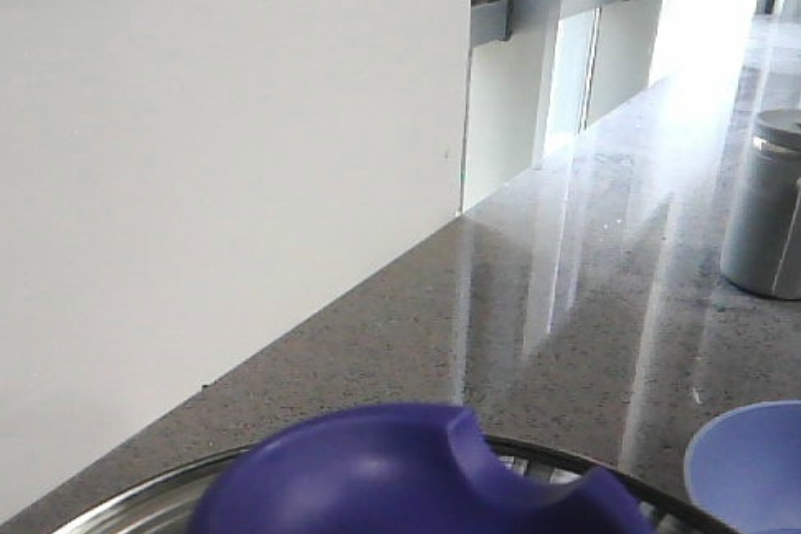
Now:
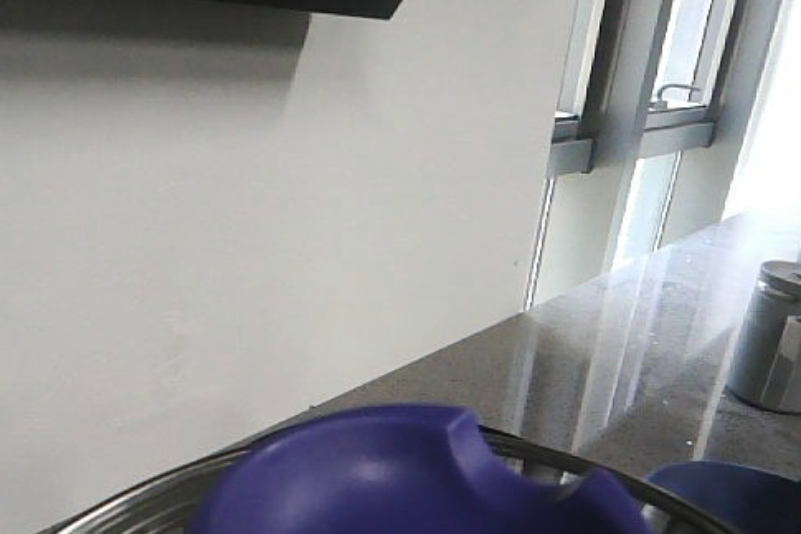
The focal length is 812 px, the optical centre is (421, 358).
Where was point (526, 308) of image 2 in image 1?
[462, 209]
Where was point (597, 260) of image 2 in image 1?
[527, 141]
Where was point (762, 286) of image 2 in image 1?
[759, 144]
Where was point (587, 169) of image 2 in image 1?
[506, 35]
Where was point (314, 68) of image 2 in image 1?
out of view
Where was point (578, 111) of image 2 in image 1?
out of view
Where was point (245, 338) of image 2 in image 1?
[77, 313]
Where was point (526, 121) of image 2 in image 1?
out of view
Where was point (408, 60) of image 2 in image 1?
out of view
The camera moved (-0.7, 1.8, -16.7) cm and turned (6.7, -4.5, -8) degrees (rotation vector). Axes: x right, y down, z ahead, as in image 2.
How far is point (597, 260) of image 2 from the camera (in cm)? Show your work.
Match in image 1: (527, 141)
Lens distortion: small
With the camera's turn undone = (527, 141) rotated by (-6.7, 4.5, 8) degrees = (612, 258)
Disparity in x = 612 - 597 = 15 px
Pixels from centre = 612 - 421 = 191 px
Depth = (focal length · move right - pixels from centre · move ahead) / disparity = (812 · (-0.7) - 191 · (-16.7)) / 15 = (-568.4 - (-3189.7)) / 15 = 2621.3 / 15 = 174.8 cm
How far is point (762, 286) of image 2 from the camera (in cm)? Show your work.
Match in image 1: (759, 144)
Lens distortion: small
With the camera's turn undone = (759, 144) rotated by (-6.7, 4.5, 8) degrees = (849, 291)
Disparity in x = 849 - 762 = 87 px
Pixels from centre = 849 - 421 = 428 px
Depth = (focal length · move right - pixels from centre · move ahead) / disparity = (812 · (-0.7) - 428 · (-16.7)) / 87 = (-568.4 - (-7147.6)) / 87 = 6579.2 / 87 = 75.6 cm
